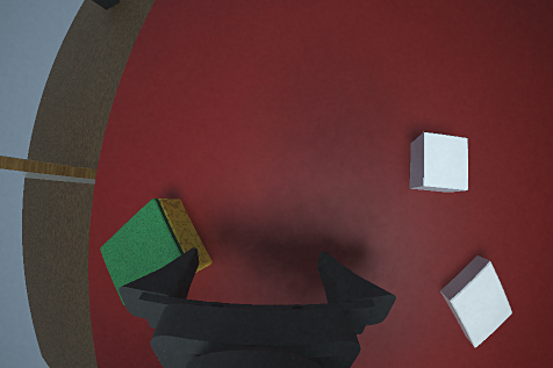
Q: how far to strafe and how far to raise or lower to aim at the block at 439,163
In cm, please. Count right and down as positive.
A: [+11.5, -6.7]
Q: alignment move for the block at 478,300? In cm, please. Positive means right and down.
A: [+16.4, +2.2]
Q: The sponge at 151,242 is on the left or the right of the end effector?
A: left
Q: Left/right offset of the spot at 352,120 with respect to the end effector? In cm, please. Count right as positive.
A: +7.3
Q: Operator question: is the spot at 286,17 on the right of the gripper?
A: yes
Q: State the distance between the gripper fingertips and the spot at 267,207. In cm, please.
A: 5.6
